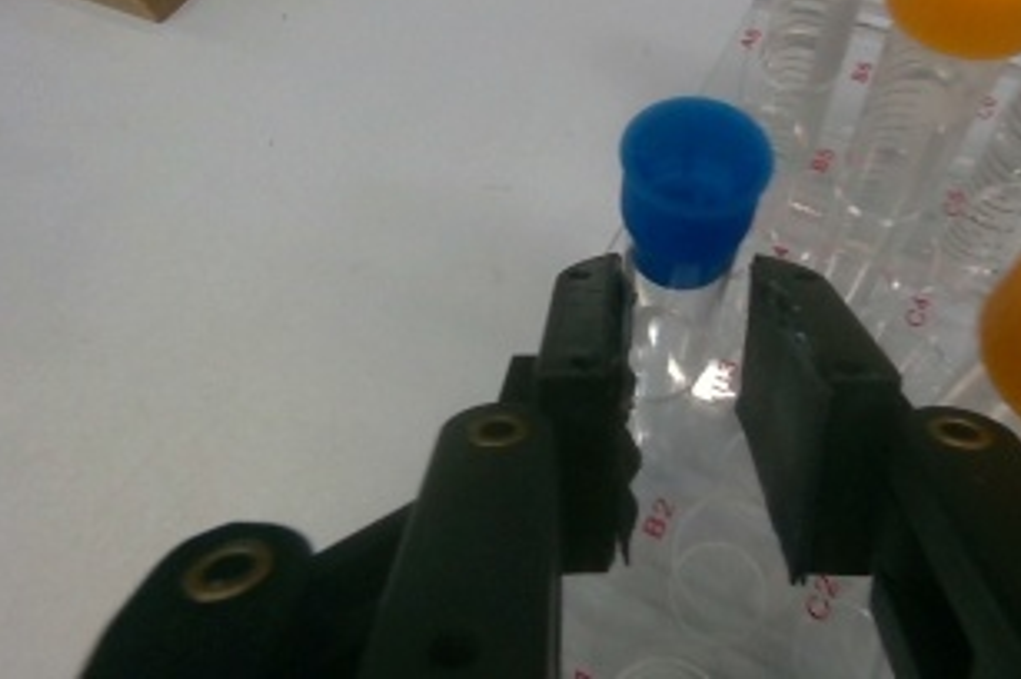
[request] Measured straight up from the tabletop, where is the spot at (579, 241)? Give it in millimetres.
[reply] Around 0 millimeters
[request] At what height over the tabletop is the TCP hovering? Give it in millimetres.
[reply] Around 77 millimeters
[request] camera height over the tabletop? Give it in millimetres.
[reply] Around 178 millimeters
